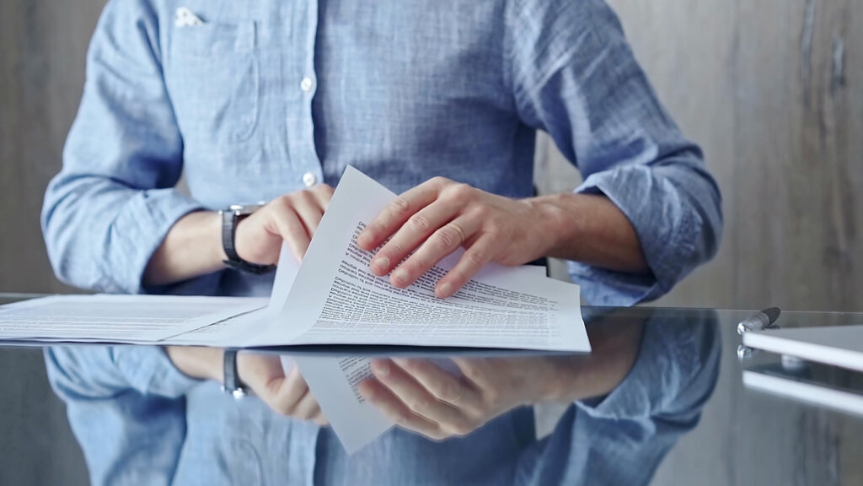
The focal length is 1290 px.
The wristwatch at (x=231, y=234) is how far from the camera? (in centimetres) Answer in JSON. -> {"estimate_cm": 124.8}
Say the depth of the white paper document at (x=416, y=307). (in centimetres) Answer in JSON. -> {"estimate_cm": 100.3}
